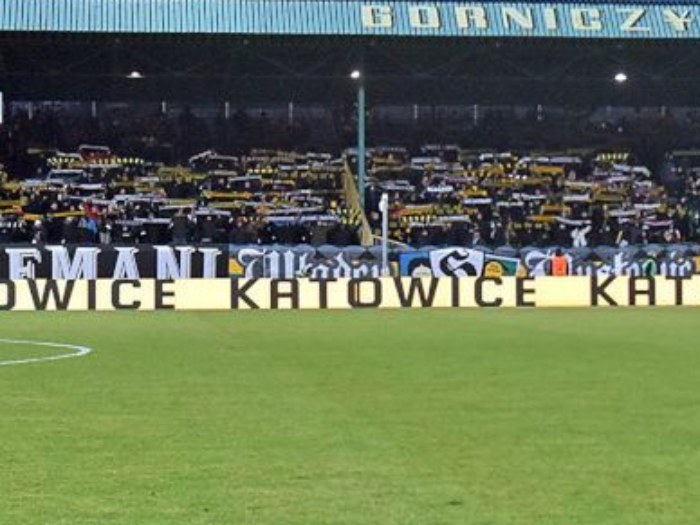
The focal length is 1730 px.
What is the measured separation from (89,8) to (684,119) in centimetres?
2863

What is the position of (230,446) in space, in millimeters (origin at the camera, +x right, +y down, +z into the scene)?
(-933, 1466, 14372)

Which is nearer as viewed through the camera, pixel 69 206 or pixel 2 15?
pixel 2 15

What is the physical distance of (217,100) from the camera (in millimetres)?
71210

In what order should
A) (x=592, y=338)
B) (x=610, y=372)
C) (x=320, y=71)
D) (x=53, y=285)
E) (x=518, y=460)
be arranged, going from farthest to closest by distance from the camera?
1. (x=320, y=71)
2. (x=53, y=285)
3. (x=592, y=338)
4. (x=610, y=372)
5. (x=518, y=460)

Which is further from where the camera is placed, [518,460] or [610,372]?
[610,372]

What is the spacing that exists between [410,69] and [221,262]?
1387cm

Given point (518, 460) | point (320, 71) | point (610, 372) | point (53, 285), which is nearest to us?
point (518, 460)

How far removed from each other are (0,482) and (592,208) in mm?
55769

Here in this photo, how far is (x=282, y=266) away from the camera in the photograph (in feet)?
171

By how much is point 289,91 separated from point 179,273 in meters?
18.9

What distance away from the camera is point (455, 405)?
17.6m

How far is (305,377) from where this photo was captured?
21.6 m

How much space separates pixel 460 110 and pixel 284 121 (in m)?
7.21

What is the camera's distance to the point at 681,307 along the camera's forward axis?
146 ft

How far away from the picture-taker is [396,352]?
26.4m

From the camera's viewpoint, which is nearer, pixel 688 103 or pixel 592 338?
pixel 592 338

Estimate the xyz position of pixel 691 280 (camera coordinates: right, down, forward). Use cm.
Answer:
(902, 53, 4536)

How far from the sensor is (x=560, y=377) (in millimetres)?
20806

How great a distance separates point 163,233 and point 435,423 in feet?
155

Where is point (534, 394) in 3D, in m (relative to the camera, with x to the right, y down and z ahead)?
(1.98, 1.42, 18.63)

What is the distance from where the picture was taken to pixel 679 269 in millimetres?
51305

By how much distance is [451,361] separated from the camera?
78.9ft
